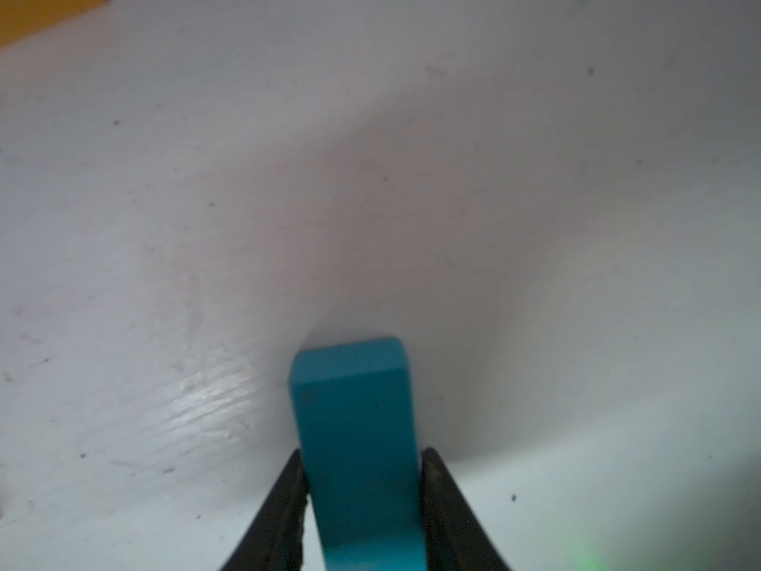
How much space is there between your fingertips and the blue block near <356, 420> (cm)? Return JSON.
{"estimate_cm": 2.5}
